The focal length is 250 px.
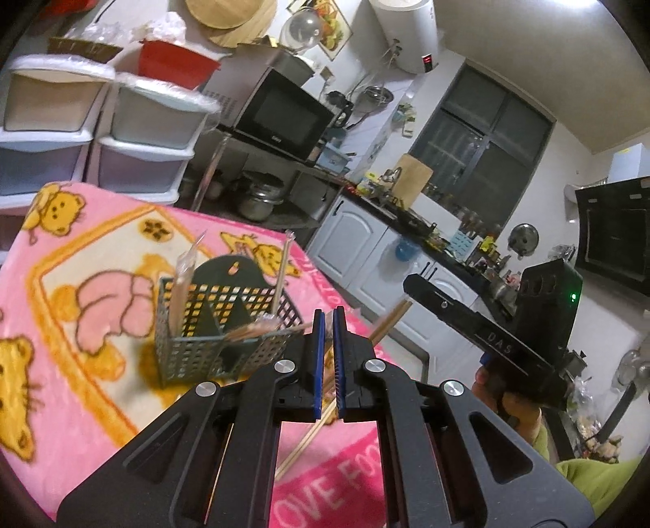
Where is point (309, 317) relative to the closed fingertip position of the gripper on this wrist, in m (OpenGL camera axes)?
(-0.032, -0.093, -0.406)

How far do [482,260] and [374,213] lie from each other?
104.7cm

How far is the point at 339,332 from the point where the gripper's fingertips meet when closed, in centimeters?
3.2

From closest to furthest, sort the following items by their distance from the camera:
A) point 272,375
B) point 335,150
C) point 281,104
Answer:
point 272,375 < point 281,104 < point 335,150

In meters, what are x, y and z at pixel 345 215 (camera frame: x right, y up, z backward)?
(0.151, 0.317, -1.795)

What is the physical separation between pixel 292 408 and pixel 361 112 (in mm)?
2160

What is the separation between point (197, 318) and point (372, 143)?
2020 mm

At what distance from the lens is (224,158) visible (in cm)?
116.7

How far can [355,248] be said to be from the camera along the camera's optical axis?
70.89 inches

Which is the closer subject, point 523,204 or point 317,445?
point 317,445

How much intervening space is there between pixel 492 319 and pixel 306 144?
127.9 centimetres

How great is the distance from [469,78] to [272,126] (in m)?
2.420

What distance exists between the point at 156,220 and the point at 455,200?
7.452ft

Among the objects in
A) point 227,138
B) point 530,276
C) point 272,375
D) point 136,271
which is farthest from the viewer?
point 227,138

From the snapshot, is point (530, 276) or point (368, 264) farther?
point (368, 264)

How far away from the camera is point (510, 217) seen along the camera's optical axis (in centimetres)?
176.7

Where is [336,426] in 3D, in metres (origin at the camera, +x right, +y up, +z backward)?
(0.019, -0.254, -0.321)

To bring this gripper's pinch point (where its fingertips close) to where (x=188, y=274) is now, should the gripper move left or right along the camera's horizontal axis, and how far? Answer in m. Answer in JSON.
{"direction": "left", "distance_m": 0.096}

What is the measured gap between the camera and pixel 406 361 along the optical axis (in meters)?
1.639

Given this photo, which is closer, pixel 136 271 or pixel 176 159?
pixel 136 271

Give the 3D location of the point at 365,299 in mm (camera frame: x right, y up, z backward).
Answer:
(305, -300, -1843)

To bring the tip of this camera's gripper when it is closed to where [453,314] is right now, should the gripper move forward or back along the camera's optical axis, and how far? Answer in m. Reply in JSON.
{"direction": "forward", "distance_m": 0.039}

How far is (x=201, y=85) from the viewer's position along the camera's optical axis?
0.763 metres

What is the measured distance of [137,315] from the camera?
283 millimetres

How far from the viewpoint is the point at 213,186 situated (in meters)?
1.053

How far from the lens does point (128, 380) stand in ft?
0.664

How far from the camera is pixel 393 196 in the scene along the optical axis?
2.035 meters
